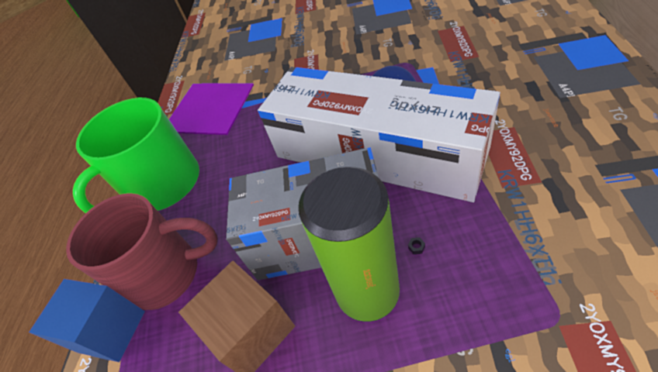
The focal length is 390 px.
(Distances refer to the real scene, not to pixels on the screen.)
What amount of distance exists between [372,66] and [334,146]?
7.39 inches

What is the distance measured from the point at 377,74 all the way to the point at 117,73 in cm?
204.5

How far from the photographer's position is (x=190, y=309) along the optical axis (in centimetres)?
29.0

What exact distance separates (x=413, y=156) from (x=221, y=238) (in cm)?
20.3

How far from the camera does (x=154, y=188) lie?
408 mm

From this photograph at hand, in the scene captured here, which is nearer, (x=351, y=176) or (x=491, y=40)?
(x=351, y=176)

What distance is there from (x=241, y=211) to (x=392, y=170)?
0.489ft

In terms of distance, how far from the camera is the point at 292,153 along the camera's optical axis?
16.83 inches

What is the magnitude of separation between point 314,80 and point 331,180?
199 millimetres

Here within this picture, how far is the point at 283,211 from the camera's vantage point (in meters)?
0.304

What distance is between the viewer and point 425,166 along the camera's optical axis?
351 millimetres

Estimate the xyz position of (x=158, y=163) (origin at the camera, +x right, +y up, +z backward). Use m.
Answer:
(-0.171, 0.023, -0.395)

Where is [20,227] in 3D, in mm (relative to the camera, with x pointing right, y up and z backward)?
(-1149, -155, -1465)

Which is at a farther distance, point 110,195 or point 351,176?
point 110,195

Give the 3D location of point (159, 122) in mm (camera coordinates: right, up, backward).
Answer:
(-167, 62, -387)

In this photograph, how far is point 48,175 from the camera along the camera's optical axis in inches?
63.99

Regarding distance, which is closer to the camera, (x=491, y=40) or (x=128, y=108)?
(x=128, y=108)

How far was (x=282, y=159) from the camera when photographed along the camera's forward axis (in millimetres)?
445

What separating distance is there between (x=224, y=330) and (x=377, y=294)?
0.360 ft

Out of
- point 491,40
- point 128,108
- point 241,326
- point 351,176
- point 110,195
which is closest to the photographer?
point 351,176

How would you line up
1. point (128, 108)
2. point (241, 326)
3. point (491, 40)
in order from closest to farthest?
point (241, 326), point (128, 108), point (491, 40)

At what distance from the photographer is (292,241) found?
312 mm

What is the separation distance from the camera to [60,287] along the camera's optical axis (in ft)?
1.057
